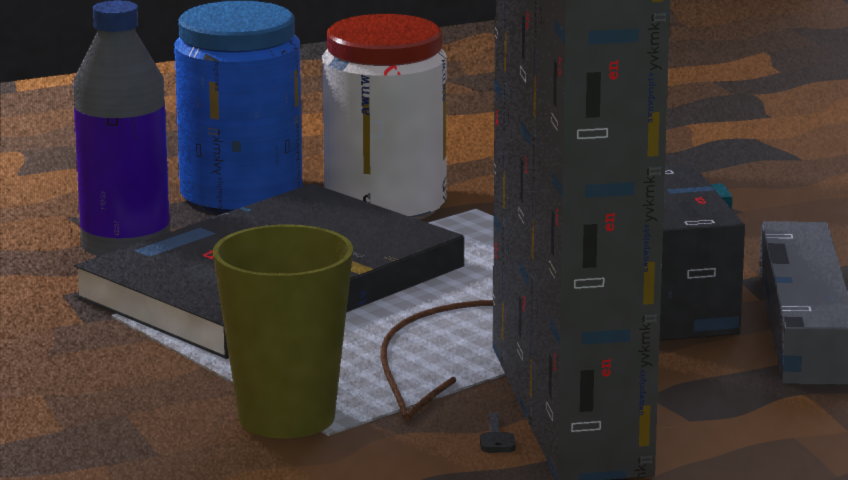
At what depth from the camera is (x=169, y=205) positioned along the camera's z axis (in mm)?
1952

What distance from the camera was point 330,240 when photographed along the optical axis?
159.6 cm

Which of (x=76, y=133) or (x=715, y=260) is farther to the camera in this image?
(x=76, y=133)

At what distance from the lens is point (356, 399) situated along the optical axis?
5.361 ft

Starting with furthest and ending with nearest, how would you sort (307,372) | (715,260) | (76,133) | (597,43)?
(76,133), (715,260), (307,372), (597,43)

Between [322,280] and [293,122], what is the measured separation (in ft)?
1.32

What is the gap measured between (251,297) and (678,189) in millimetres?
346

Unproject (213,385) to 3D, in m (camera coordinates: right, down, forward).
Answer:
(-0.129, 0.089, 1.657)

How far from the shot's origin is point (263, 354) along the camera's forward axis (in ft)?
5.11

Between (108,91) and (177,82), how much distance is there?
0.390ft

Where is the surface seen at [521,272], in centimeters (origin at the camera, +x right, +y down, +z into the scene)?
(5.7, 1.9, 159.3)

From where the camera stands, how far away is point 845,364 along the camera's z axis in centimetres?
165.0

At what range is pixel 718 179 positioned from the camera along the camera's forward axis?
2.00 m

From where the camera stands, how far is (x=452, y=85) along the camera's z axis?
87.12 inches

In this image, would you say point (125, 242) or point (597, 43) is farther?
point (125, 242)

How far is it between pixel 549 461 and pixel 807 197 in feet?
1.62

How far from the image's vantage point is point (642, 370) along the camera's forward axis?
150.9 centimetres

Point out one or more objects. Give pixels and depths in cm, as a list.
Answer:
- cup (284, 324): 154.8 cm
- box (805, 302): 168.0 cm
